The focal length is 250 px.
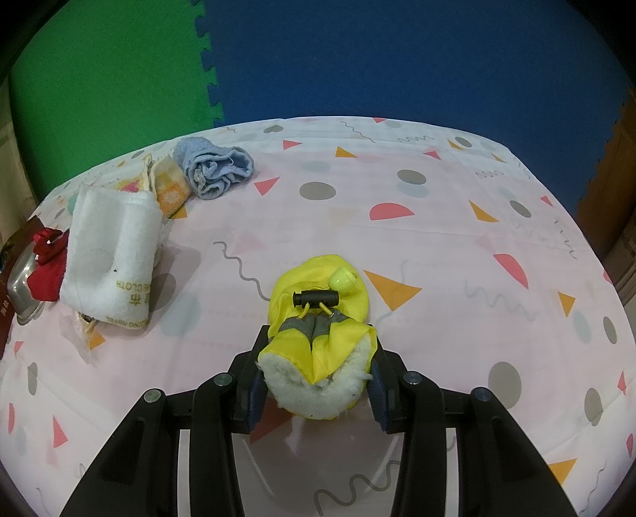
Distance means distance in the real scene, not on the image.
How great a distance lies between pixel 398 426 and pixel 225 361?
0.298 ft

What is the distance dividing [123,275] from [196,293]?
5.1 centimetres

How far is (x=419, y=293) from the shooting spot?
0.458 feet

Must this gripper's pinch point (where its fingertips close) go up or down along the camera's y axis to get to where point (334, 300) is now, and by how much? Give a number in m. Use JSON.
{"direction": "up", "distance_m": 0.022}

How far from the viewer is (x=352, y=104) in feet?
1.125

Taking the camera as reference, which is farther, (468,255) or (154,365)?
(468,255)

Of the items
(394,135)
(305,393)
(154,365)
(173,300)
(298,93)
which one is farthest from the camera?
(298,93)

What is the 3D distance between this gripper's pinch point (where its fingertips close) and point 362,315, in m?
0.028

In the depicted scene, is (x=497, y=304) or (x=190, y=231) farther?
(x=190, y=231)

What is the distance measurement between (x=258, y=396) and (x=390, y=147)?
0.306 m

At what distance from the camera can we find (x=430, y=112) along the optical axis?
0.336 m

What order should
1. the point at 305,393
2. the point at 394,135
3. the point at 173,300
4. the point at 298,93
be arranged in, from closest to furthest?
the point at 305,393 < the point at 173,300 < the point at 394,135 < the point at 298,93

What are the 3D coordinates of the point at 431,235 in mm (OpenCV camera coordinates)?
(88, -26, 172)

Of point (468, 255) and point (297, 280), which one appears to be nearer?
point (297, 280)

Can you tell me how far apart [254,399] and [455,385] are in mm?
99

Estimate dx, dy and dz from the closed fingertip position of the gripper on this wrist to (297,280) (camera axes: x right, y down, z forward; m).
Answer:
(-0.011, -0.031, 0.001)

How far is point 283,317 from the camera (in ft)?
0.375

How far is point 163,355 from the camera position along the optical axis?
0.383 feet

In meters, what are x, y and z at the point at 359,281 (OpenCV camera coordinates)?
(0.022, 0.006, 0.125)

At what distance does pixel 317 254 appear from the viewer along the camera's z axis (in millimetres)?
162

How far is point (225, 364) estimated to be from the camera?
115 millimetres

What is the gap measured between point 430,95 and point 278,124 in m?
0.270

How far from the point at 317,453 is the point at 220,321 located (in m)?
0.089

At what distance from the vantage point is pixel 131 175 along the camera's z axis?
0.935 feet

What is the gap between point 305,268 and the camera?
136mm

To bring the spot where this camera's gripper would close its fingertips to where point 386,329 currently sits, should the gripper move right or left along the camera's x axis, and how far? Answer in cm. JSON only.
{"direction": "right", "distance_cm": 3.7}

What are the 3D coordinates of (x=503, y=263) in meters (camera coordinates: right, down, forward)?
(0.147, -0.005, 0.153)
